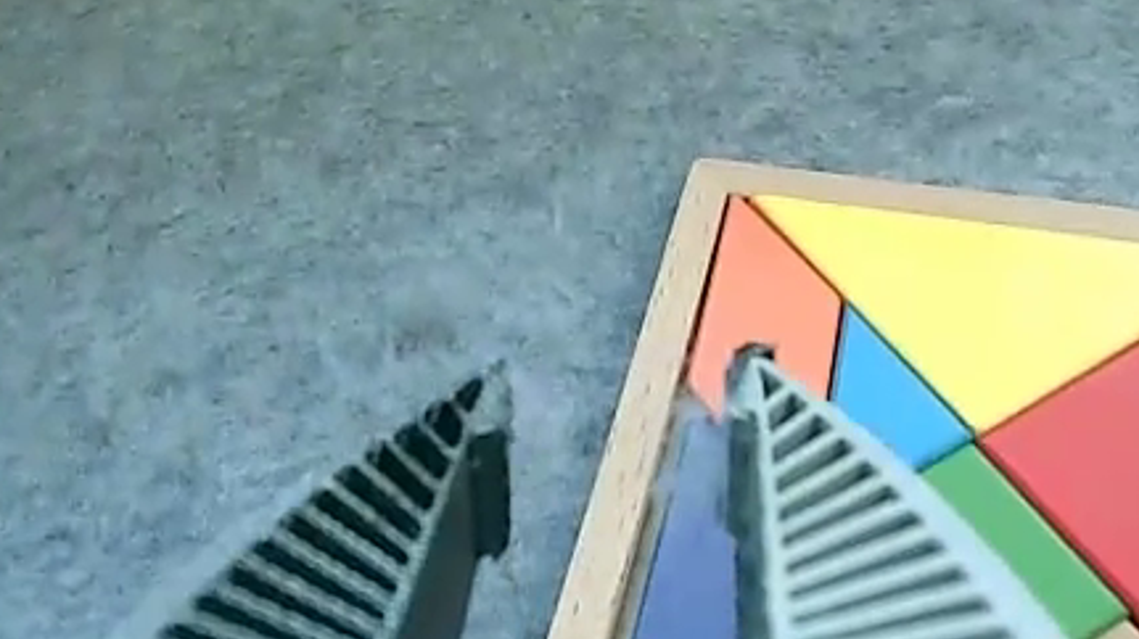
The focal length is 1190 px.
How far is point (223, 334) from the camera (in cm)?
25.5
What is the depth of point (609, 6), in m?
0.32
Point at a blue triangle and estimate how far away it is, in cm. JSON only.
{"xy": [883, 397], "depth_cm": 21.3}
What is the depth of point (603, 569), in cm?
20.2
